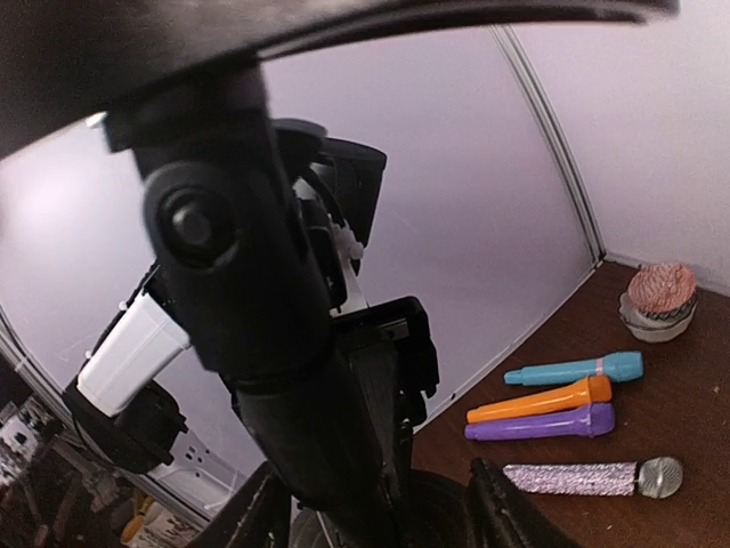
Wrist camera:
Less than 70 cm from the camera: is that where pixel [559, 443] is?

yes

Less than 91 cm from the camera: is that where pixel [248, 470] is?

yes

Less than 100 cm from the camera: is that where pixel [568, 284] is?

yes

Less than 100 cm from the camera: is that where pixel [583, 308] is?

yes

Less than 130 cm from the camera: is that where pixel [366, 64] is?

yes

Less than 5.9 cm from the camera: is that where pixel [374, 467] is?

no

